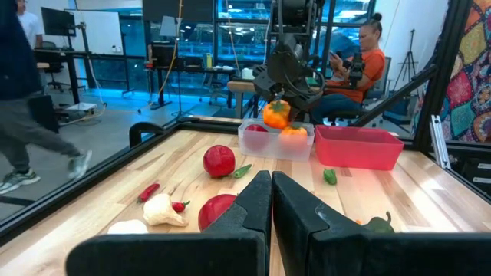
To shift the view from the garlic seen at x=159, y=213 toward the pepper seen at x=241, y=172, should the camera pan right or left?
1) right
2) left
1
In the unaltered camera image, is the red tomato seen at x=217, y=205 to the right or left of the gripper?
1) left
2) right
1
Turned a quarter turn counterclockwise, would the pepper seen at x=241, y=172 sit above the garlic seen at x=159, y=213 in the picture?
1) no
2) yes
2
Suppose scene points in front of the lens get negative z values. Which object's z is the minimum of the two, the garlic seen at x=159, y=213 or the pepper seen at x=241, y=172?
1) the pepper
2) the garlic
1
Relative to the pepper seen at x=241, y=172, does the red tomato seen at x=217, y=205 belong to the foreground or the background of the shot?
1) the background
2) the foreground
2
